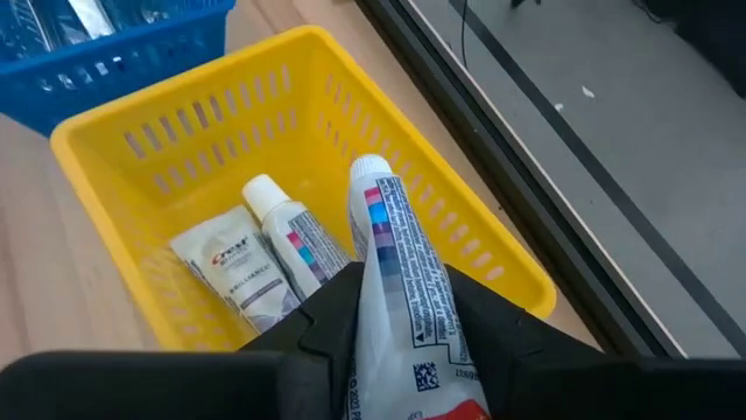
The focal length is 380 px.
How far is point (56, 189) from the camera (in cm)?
17.8
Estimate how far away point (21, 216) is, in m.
0.17
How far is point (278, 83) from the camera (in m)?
0.17
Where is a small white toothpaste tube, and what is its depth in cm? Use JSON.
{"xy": [413, 375], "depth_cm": 7.0}
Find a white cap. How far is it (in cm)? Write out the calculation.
Pixel: (265, 196)
Edge pixels: (249, 206), (277, 184)
Size in pixels = sqrt((277 - 249)^2 + (206 - 184)^2) = 36 px
True size: about 1.6 cm
Depth = focal length * true size / size in pixels = 380 * 1.6 / 36 = 16.9 cm
